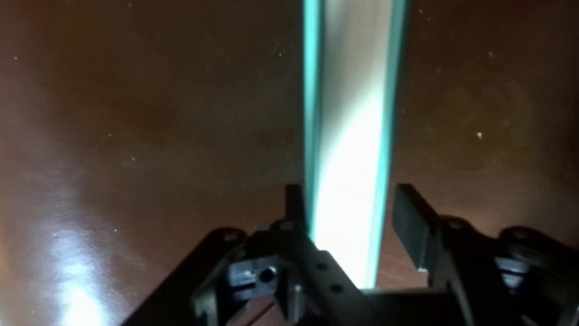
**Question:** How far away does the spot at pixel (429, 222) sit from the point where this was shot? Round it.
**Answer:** 13 cm

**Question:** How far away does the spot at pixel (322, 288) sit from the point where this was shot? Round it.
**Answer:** 9 cm

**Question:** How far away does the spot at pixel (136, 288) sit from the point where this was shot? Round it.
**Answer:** 21 cm

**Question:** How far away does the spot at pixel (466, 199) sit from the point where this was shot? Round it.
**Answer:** 19 cm

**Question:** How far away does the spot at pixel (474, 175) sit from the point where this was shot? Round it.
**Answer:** 18 cm

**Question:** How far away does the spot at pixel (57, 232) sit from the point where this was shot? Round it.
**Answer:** 19 cm

